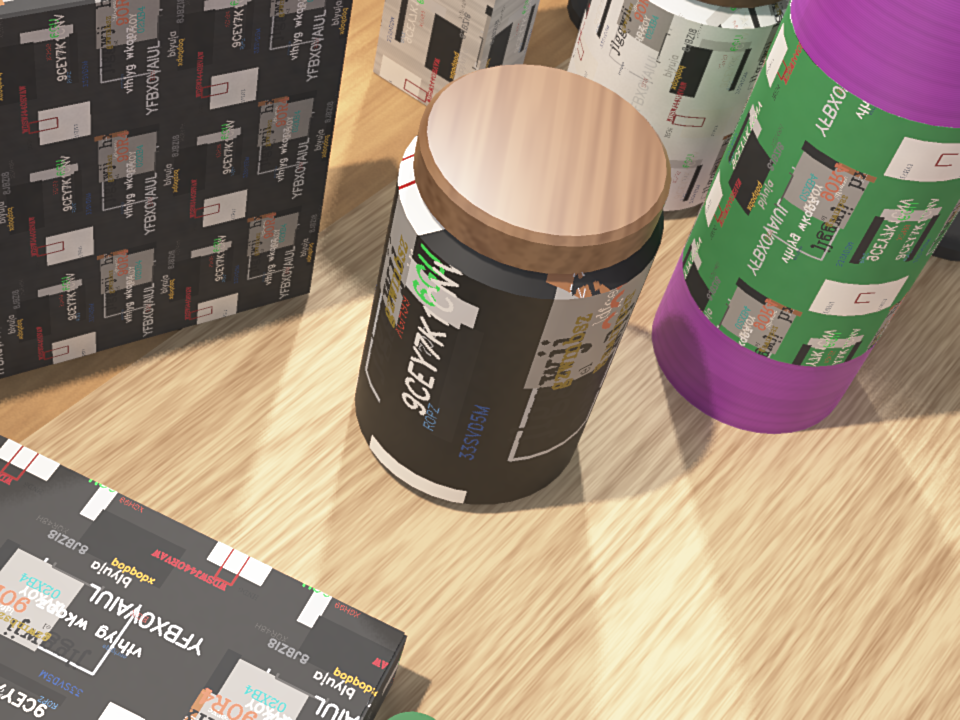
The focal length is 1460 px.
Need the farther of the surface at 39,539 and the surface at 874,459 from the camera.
The surface at 874,459
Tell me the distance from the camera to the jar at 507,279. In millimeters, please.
About 398 millimeters
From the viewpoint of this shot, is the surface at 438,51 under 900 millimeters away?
Yep
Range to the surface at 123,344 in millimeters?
About 498 millimeters
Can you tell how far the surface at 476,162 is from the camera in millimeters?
About 399 millimeters
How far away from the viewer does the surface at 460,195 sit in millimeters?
About 390 millimeters
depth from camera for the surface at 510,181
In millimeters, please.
About 397 millimeters
